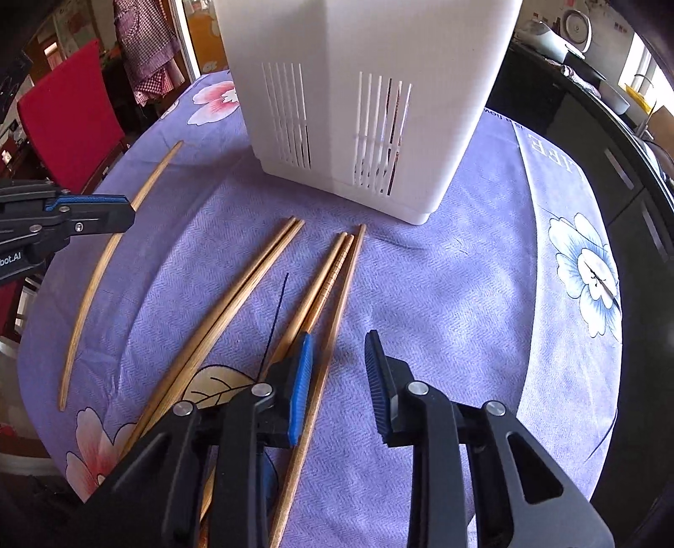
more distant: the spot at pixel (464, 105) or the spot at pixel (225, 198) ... the spot at pixel (225, 198)
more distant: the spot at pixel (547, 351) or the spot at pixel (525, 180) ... the spot at pixel (525, 180)
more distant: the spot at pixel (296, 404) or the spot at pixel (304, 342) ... the spot at pixel (304, 342)
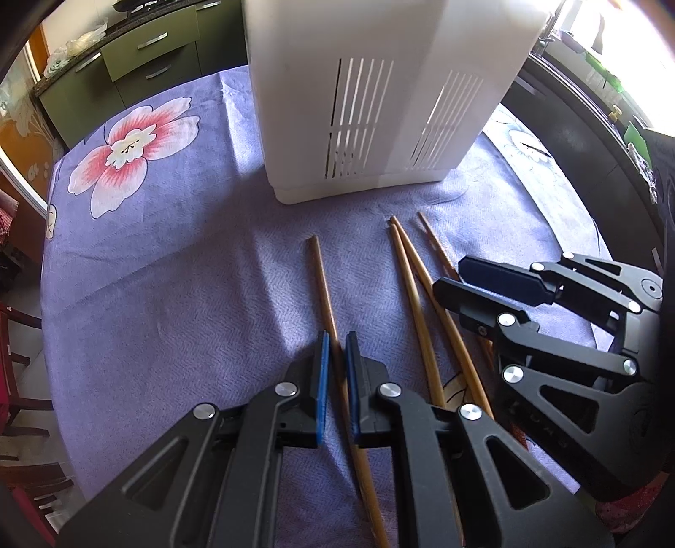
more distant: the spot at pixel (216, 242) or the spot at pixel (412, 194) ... the spot at pixel (412, 194)
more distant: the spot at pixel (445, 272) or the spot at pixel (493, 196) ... the spot at pixel (493, 196)
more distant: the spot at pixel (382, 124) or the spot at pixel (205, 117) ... the spot at pixel (205, 117)
